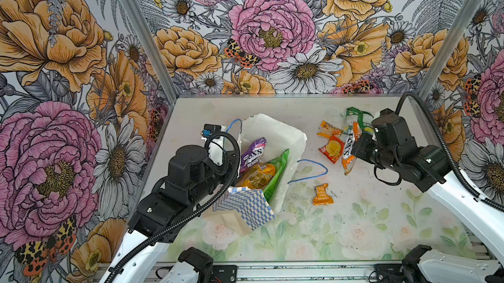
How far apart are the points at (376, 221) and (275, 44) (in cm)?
75.9
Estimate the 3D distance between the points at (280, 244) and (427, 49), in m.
0.963
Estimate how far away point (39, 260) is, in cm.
58.6
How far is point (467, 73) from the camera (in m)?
0.973
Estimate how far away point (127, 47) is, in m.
0.906
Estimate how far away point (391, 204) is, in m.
0.902
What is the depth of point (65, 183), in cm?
65.5
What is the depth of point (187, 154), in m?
0.485
